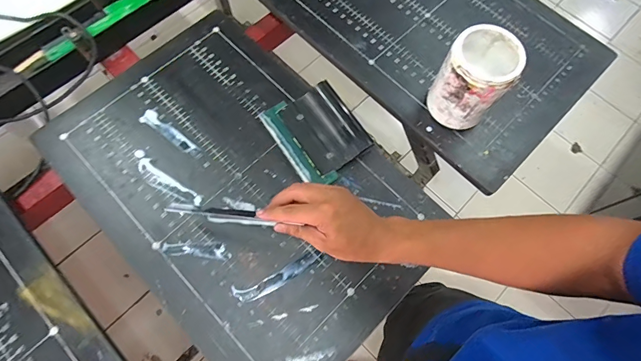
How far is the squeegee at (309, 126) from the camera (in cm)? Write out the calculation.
Endpoints: (279, 103), (334, 182)
Real size ~ 15.9 cm
Size in the image = sqrt((334 - 279)**2 + (182 - 103)**2) = 96 px
Focal length ~ 370 px
Distance = focal length * real size / size in the image = 370 * 15.9 / 96 = 61.3 cm
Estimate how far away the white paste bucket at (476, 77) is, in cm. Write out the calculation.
Endpoints: (502, 27), (451, 129)
Real size ~ 17.7 cm
Size in the image = sqrt((502 - 451)**2 + (129 - 27)**2) = 114 px
Distance = focal length * real size / size in the image = 370 * 17.7 / 114 = 57.4 cm
